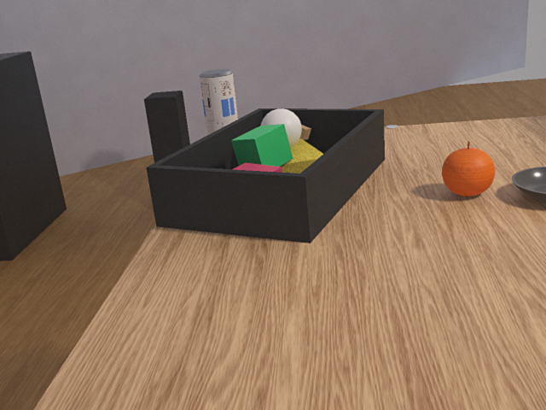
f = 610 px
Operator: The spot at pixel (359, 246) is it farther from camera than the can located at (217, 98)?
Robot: no
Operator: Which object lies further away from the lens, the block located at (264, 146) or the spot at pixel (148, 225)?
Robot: the spot at pixel (148, 225)
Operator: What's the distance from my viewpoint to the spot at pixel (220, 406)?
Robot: around 41.9 cm
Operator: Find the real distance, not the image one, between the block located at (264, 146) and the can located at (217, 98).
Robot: around 23.2 cm
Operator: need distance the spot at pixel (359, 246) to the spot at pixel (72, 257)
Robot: around 215.0 cm
